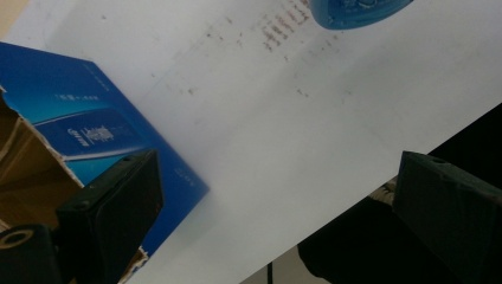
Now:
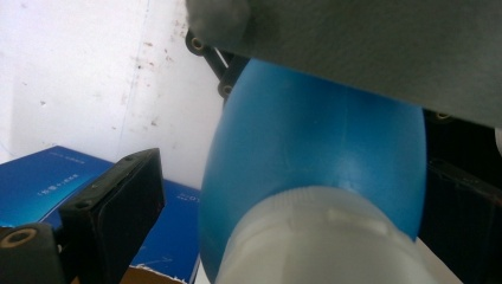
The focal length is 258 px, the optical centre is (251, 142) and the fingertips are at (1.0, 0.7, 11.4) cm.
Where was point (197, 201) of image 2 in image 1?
[190, 183]
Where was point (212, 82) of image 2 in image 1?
[266, 84]
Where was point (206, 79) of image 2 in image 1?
[262, 79]
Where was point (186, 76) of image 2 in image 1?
[245, 66]
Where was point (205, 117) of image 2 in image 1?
[240, 112]
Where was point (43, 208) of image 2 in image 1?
[53, 112]
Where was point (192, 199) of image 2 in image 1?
[186, 179]
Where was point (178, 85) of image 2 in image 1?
[233, 70]
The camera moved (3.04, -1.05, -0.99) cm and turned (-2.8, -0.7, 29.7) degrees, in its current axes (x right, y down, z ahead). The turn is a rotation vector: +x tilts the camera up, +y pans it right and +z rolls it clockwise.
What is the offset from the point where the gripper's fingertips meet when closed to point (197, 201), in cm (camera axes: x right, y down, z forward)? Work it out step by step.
Same point in image 1: (190, 183)
Lens distortion: small
Without the rotation = (190, 183) rotated by (2.8, 0.7, -29.7) degrees = (219, 194)
Parallax in x = 219 - 197 = 22 px
Pixels from centre = 219 - 251 = -32 px
Depth = (focal length * move right - pixels from centre * move ahead) / parallax = (258 * 3.04 - (-32) * (-0.99)) / 22 = (784.32 - 31.68) / 22 = 752.64 / 22 = 34.2 cm
Right of the camera = (x - centre x) * depth / focal length = (197 - 251) * 34.2 / 258 = -7.2 cm
Down from the camera = (y - centre y) * depth / focal length = (201 - 142) * 34.2 / 258 = 7.8 cm
Offset = (right, down, depth) - fingertips = (-7.2, 7.8, 34.2) - (1.0, 0.7, 11.4) = (-8.2, 7.1, 22.8) cm
Between the fingers? no
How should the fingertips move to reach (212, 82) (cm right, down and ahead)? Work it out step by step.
Same point in image 1: (266, 84)
Lens distortion: small
Without the rotation = (266, 84) rotated by (2.8, 0.7, -29.7) degrees = (235, 71)
Parallax in x = 235 - 212 = 23 px
Pixels from centre = 235 - 251 = -16 px
Depth = (focal length * move right - pixels from centre * move ahead) / parallax = (258 * 3.04 - (-16) * (-0.99)) / 23 = (784.32 - 15.84) / 23 = 768.48 / 23 = 33.4 cm
Right of the camera = (x - centre x) * depth / focal length = (212 - 251) * 33.4 / 258 = -5.0 cm
Down from the camera = (y - centre y) * depth / focal length = (82 - 142) * 33.4 / 258 = -7.8 cm
Offset = (right, down, depth) - fingertips = (-5.0, -7.8, 33.4) - (1.0, 0.7, 11.4) = (-6.0, -8.5, 22.0) cm
Between the fingers? no
